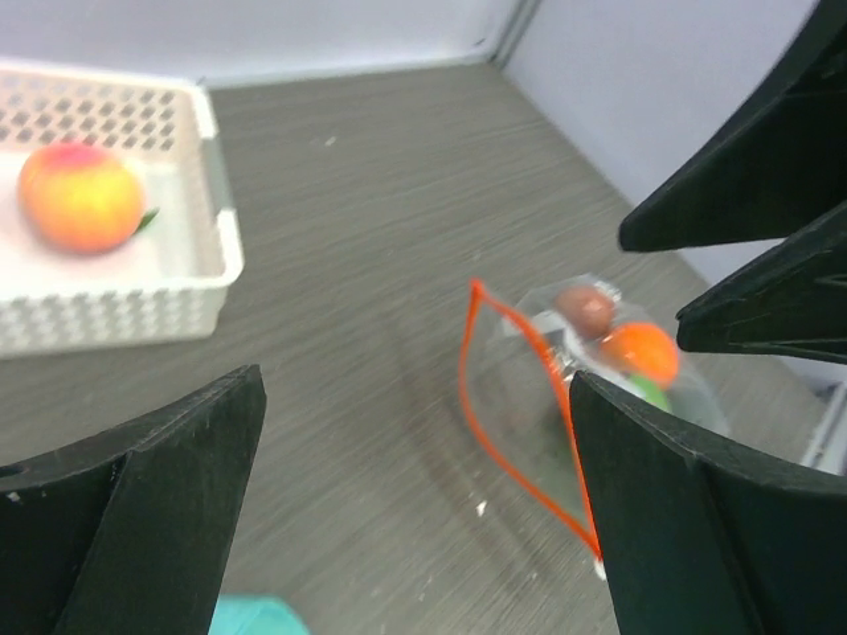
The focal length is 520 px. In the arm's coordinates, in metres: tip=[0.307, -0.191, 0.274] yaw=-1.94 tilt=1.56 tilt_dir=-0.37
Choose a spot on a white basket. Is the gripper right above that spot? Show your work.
White basket: pixel (156, 290)
Where the gripper would land: (282, 574)
Gap right in the picture ≈ -0.116 m
Gap up in the picture ≈ 0.135 m
Picture right, in the arm's axes = (cos(yaw), sin(yaw)) = (cos(-1.94), sin(-1.94)) = (-0.361, -0.933)
Picture up, in the arm's axes = (-sin(yaw), cos(yaw)) = (0.933, -0.361)
Move = gap right × picture right + gap up × picture up = -0.116 × (-0.361, -0.933) + 0.135 × (0.933, -0.361) = (0.168, 0.059) m
Goal = tip + move = (0.307, -0.191) + (0.168, 0.059) = (0.475, -0.132) m
Distance to move = √(0.168² + 0.059²) = 0.178 m
Lined up (within 0.02 m)? 0.178 ≥ 0.02, so no
